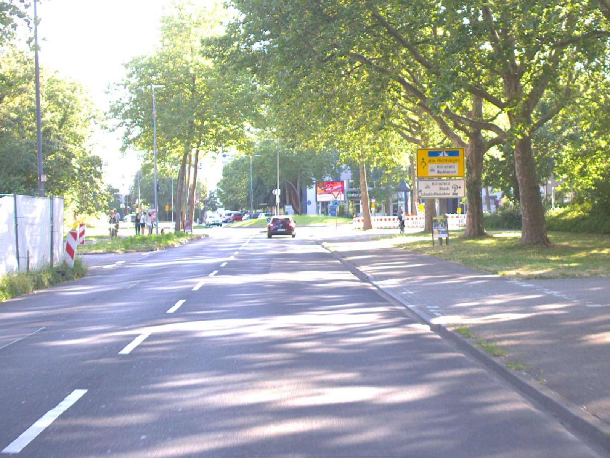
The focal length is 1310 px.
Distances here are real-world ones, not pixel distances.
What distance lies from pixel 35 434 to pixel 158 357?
5479 millimetres

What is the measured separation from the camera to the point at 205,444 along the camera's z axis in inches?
378

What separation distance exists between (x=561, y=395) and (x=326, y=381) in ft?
8.42

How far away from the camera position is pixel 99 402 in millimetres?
11741

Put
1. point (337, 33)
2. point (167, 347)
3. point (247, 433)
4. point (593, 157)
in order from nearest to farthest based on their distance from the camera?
point (247, 433)
point (167, 347)
point (337, 33)
point (593, 157)

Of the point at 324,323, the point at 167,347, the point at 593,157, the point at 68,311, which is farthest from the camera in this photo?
the point at 593,157

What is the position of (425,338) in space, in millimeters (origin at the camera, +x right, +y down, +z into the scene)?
(1638, 1473, 17744)

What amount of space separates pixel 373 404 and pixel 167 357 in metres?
4.52

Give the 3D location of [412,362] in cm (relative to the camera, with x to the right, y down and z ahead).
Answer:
(122, 150, 1480)

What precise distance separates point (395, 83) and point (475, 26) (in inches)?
386

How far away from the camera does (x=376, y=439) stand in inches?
384

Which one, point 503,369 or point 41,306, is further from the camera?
point 41,306

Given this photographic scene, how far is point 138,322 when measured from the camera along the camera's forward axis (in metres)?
20.4

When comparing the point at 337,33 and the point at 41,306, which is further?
the point at 337,33

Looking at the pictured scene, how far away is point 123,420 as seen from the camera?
10.7 m

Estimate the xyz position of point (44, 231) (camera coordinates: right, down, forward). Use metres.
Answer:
(-6.07, 0.05, 30.47)

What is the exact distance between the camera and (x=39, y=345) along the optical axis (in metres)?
17.4

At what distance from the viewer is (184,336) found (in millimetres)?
17924

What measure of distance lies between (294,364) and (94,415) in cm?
398

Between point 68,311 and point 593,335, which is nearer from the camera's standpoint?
point 593,335

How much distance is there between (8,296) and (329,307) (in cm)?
620

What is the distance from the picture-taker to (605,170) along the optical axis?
72577 millimetres

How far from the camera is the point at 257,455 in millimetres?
9129
